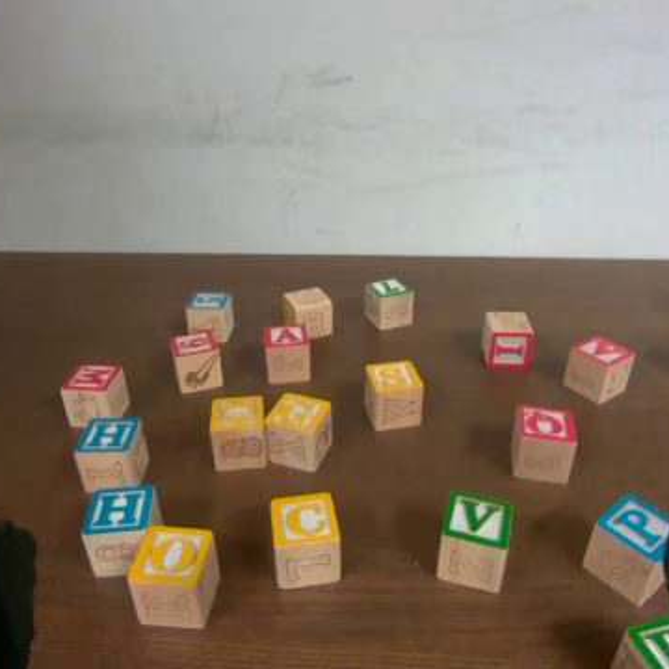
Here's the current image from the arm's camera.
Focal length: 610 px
width across the W-sided cube at pixel (476, 523) (mm): 29
